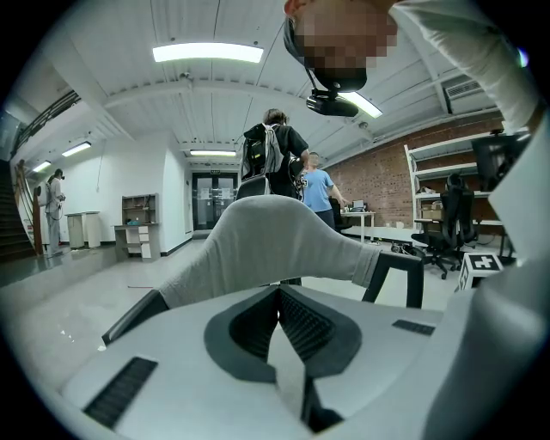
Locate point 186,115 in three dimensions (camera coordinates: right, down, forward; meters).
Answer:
(-1.770, -2.124, 1.875)

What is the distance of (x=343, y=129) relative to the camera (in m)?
2.611

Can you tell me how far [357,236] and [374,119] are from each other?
3.139 metres

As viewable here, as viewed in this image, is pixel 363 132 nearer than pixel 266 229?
No

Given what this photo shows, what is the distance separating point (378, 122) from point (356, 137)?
766 millimetres

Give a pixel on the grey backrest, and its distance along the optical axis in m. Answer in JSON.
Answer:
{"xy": [275, 240], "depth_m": 0.377}

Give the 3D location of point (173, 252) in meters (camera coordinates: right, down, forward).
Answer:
(-2.371, 0.748, 2.525)

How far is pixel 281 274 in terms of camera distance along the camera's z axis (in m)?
0.366

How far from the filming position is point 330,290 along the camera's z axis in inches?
44.71

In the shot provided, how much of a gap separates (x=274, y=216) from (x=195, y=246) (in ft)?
12.086

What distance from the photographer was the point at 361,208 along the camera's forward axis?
298.4 cm

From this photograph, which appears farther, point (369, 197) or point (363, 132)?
point (369, 197)

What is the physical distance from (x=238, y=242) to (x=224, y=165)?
15.852 ft

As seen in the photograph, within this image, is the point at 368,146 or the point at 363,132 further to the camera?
the point at 368,146

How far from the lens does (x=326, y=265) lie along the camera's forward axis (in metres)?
0.364

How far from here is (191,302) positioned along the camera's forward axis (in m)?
0.189

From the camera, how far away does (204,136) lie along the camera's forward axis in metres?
2.710

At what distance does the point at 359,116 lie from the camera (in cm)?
206.0
